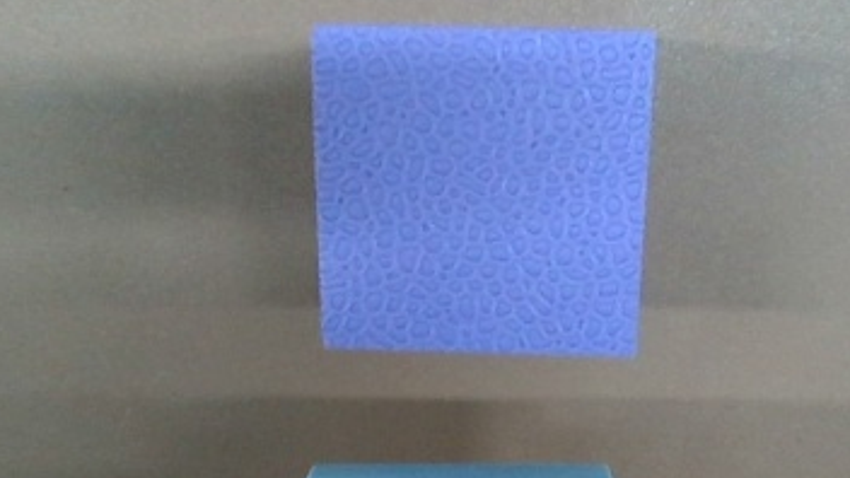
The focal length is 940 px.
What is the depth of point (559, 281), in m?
0.167
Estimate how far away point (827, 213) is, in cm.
22.1
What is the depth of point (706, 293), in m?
0.228
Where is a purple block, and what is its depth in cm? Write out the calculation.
Position in the image: (476, 150)
Opposite edges: (318, 185), (646, 195)
Span in the image = sqrt((646 - 318)**2 + (195 - 185)**2) = 328 px
Actual span ~ 5.7 cm
Distance = focal length * actual span / span in the image = 940 * 5.7 / 328 = 16.3 cm
